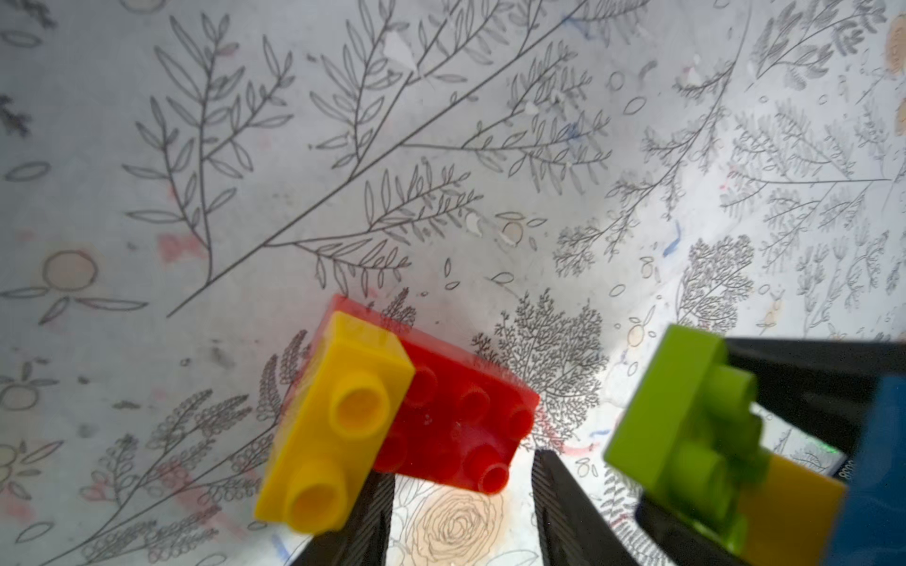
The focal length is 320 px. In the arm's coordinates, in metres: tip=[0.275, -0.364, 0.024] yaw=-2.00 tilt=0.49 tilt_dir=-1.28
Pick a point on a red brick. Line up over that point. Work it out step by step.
Red brick: at (461, 421)
Going straight down, the gripper lands at: (459, 465)
Offset right in the picture: about -0.003 m
Offset up in the picture: about 0.019 m
Picture right, in the arm's axes = (cos(yaw), sin(yaw)) = (cos(-2.00), sin(-2.00)) = (-0.416, -0.909)
Picture up, in the arm's axes = (-sin(yaw), cos(yaw)) = (0.909, -0.416)
Move = offset right * picture right + offset up * picture up = -0.003 * (-0.416, -0.909) + 0.019 * (0.909, -0.416) = (0.019, -0.005) m
Target = tip + move = (0.275, -0.364) + (0.019, -0.005) = (0.294, -0.369) m
Length of the move = sqrt(0.019^2 + (-0.005)^2) = 0.01965 m
Lined up before moving (within 0.02 m)? 0.01965 < 0.02, so yes
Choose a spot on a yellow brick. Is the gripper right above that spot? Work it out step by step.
Yellow brick: at (338, 432)
Going straight down, the gripper lands at: (459, 465)
Offset right in the picture: about -0.032 m
Offset up in the picture: about 0.034 m
Picture right, in the arm's axes = (cos(yaw), sin(yaw)) = (cos(-2.00), sin(-2.00)) = (-0.416, -0.909)
Picture up, in the arm's axes = (-sin(yaw), cos(yaw)) = (0.909, -0.416)
Move = offset right * picture right + offset up * picture up = -0.032 * (-0.416, -0.909) + 0.034 * (0.909, -0.416) = (0.044, 0.015) m
Target = tip + move = (0.275, -0.364) + (0.044, 0.015) = (0.319, -0.349) m
Length of the move = sqrt(0.044^2 + 0.015^2) = 0.046 m
Lined up (within 0.02 m)? 0.046 >= 0.02, so no
